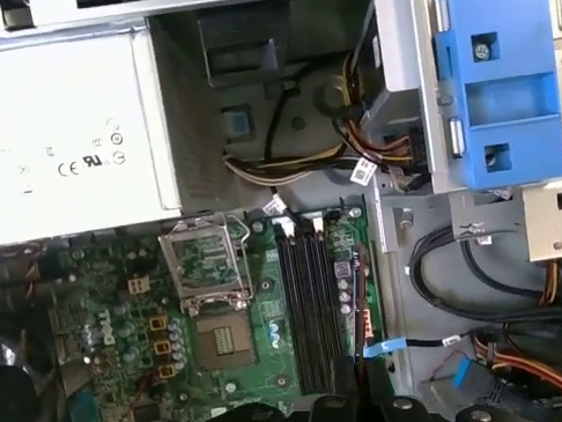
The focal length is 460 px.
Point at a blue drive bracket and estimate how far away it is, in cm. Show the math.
Location: (496, 50)
Edges: (452, 85), (555, 74)
Size in pixels = √((555 − 452)² + (85 − 74)²) = 104 px
Real size ≈ 4.1 cm
Distance = focal length × real size ÷ size in pixels = 460 × 4.1 ÷ 104 = 18.1 cm
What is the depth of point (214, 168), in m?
0.275
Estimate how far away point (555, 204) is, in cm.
19.4
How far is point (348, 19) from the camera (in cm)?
23.2
